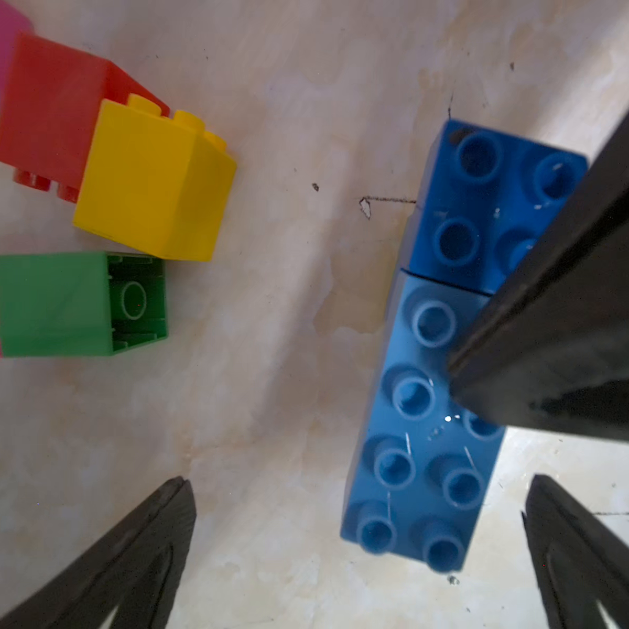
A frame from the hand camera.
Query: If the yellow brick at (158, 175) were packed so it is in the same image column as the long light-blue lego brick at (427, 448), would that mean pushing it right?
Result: yes
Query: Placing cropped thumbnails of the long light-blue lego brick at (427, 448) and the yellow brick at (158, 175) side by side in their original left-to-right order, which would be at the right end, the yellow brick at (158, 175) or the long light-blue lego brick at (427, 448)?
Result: the long light-blue lego brick
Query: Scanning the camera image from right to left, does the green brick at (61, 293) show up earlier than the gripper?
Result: no
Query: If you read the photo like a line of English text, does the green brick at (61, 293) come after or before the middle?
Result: before
